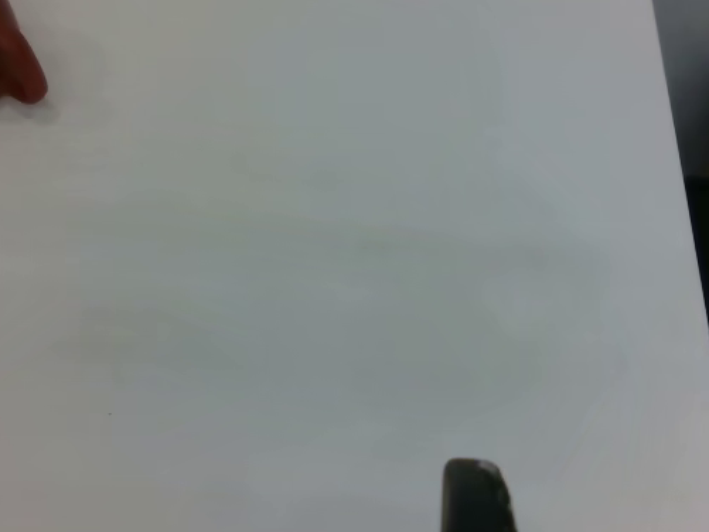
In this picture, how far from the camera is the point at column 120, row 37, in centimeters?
59.9 centimeters
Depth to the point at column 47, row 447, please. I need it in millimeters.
455 millimeters
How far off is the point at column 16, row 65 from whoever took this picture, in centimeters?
52.2 centimeters
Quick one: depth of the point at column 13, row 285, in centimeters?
50.1 centimeters
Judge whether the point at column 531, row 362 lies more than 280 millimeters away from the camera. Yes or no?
yes
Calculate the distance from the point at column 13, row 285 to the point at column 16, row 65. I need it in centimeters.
13.4 centimeters
